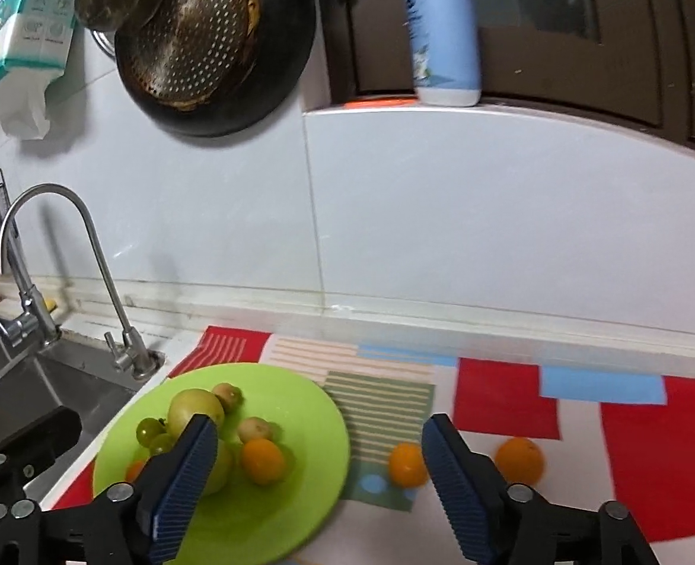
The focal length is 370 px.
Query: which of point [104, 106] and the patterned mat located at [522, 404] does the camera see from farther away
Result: point [104, 106]
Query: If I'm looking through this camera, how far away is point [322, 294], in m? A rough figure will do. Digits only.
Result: 0.39
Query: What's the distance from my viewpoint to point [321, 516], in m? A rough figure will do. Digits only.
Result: 0.20
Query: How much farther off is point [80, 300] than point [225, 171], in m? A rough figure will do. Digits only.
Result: 0.17
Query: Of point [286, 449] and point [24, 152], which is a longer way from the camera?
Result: point [24, 152]
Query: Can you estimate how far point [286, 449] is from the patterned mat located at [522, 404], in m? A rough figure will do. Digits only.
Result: 0.22
